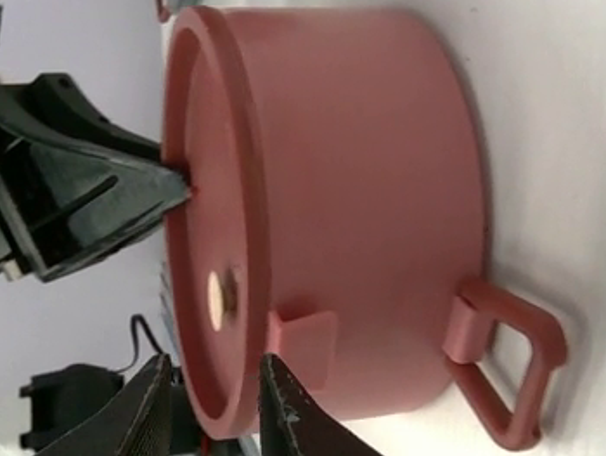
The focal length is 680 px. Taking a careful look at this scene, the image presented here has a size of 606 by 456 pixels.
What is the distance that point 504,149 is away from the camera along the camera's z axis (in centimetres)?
18.5

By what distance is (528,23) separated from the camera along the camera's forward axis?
6.87 inches

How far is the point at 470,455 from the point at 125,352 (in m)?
0.754

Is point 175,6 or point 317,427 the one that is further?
point 175,6

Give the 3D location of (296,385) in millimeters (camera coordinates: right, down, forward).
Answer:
(-1, 29, 124)

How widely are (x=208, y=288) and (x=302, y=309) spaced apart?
0.305 ft

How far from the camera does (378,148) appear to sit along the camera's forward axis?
0.600ft

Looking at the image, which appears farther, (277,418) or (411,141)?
(411,141)

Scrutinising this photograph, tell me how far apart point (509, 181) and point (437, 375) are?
6.1 cm

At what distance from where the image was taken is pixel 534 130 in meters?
0.174

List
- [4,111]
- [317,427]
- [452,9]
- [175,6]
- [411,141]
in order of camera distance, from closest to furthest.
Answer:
1. [317,427]
2. [411,141]
3. [452,9]
4. [4,111]
5. [175,6]

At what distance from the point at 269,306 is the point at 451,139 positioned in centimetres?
6.6

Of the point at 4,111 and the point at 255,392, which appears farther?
the point at 4,111

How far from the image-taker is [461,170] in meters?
0.188

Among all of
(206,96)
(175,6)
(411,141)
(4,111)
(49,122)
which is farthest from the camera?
(175,6)

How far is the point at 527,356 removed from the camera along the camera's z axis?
0.178 metres

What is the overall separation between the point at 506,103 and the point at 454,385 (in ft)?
0.281

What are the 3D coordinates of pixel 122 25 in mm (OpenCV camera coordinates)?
(-208, -232, 774)

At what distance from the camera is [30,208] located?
0.307 meters

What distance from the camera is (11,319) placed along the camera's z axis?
830 mm

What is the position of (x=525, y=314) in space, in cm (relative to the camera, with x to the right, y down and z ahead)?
(5.3, 2.1, 16.7)

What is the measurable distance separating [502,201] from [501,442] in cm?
6.2

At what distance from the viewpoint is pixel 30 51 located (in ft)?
2.457
